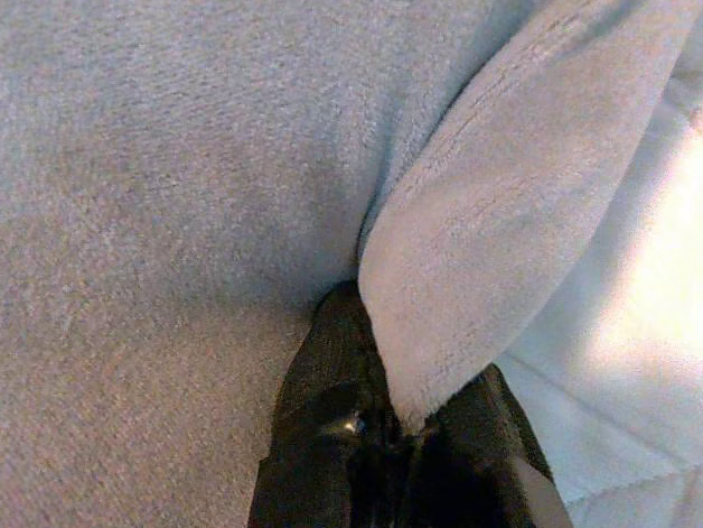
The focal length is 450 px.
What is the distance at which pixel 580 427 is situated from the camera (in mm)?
99

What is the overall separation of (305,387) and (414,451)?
0.017 m

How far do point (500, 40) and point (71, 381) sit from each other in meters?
0.087

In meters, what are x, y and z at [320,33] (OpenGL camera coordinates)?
(-0.005, 0.034, -0.066)

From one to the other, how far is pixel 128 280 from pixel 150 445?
26 millimetres

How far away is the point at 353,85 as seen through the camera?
7.0 cm

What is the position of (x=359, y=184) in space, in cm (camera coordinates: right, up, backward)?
(0.1, 1.3, -7.7)

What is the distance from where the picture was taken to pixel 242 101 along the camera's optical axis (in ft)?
0.211

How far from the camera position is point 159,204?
0.065 m

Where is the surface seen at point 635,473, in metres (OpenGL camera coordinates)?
(0.061, -0.045, -0.097)

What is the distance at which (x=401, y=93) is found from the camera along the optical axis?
74 millimetres

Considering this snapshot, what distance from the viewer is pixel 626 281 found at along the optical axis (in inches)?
3.97

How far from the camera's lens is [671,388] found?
97 millimetres

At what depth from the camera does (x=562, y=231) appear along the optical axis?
6.9 centimetres

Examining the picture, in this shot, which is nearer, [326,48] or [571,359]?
[326,48]

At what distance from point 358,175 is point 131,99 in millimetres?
35

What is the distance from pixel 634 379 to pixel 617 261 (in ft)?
0.084

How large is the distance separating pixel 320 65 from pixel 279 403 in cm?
5.0

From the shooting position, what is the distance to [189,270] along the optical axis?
70 mm

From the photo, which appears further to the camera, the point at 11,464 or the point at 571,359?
the point at 571,359
